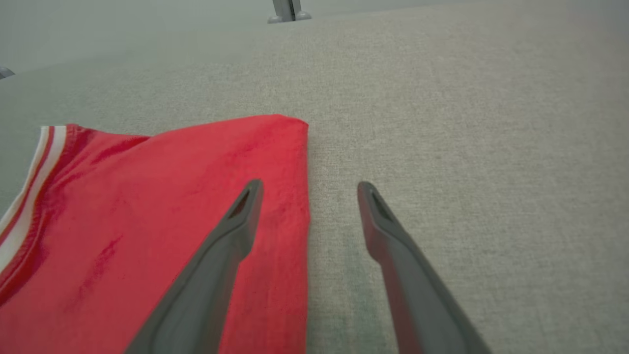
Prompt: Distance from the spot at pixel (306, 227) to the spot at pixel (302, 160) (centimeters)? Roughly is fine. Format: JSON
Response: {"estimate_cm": 5}

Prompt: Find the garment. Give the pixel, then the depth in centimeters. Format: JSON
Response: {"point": [147, 231], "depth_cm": 15}

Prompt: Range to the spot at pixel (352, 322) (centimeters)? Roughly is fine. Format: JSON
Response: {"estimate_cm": 14}

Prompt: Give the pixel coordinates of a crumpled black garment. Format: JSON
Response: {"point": null}

